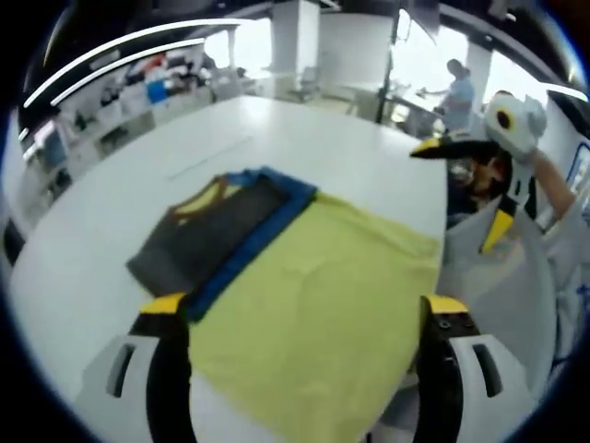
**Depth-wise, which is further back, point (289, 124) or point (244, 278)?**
point (289, 124)

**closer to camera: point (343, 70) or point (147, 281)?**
point (147, 281)

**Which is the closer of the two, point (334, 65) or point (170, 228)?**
point (170, 228)

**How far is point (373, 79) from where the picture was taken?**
326.8 centimeters

